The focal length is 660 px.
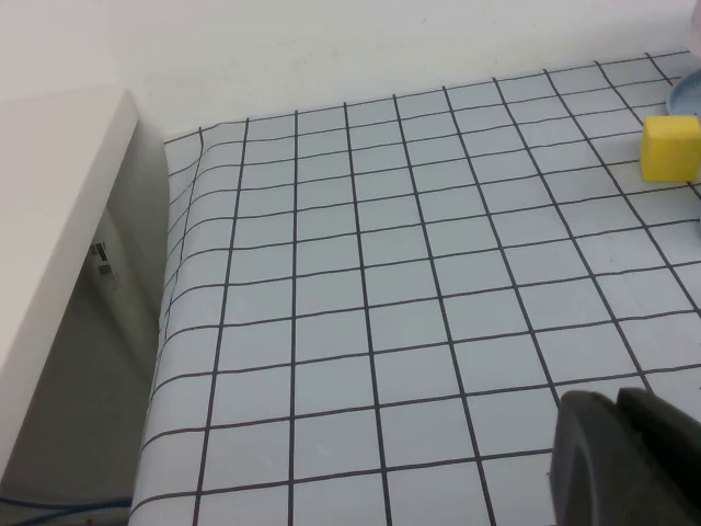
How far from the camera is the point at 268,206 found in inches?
22.66

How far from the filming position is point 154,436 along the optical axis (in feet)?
1.32

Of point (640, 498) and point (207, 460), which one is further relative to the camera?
point (207, 460)

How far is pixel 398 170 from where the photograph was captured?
1.947 feet

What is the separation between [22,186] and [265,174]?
0.20 metres

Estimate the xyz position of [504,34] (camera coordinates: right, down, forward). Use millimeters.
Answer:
(152, -238, 680)

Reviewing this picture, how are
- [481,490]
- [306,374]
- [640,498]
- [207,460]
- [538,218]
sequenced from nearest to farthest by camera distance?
1. [640,498]
2. [481,490]
3. [207,460]
4. [306,374]
5. [538,218]

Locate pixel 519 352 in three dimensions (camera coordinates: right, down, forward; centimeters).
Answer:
(10.3, 5.1, 41.3)

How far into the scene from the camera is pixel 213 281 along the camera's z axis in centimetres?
50.5

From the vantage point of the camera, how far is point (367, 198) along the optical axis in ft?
1.85

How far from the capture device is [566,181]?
54.6 cm

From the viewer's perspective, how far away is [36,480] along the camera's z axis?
1087mm

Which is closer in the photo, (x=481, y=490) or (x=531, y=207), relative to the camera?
(x=481, y=490)

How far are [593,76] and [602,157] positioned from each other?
0.15 meters

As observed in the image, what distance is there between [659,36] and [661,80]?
6.9cm

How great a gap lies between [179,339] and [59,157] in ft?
0.75

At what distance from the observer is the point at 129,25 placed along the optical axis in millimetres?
648

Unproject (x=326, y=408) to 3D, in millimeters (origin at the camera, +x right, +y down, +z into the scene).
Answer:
(-16, 83, 399)

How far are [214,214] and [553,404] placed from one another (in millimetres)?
330

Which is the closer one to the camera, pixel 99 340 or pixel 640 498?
pixel 640 498

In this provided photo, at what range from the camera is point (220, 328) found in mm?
464

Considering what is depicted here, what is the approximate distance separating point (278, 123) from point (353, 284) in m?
0.28

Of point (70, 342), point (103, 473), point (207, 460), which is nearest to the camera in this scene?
point (207, 460)
